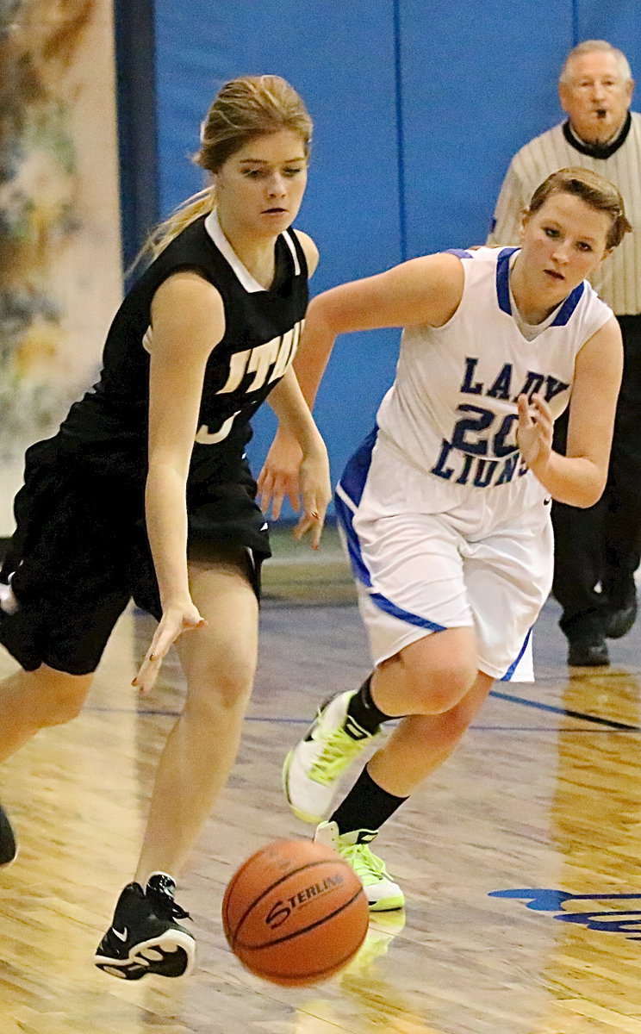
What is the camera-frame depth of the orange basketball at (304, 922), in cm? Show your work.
Edge pixels: (222, 913), (369, 913)
Real span across the view ≈ 23.7 cm
Span in the image = 369 − 222 = 147 px
Focal length ≈ 3450 px
Distance = focal length × real span ÷ span in the image = 3450 × 23.7 ÷ 147 = 556.2 cm
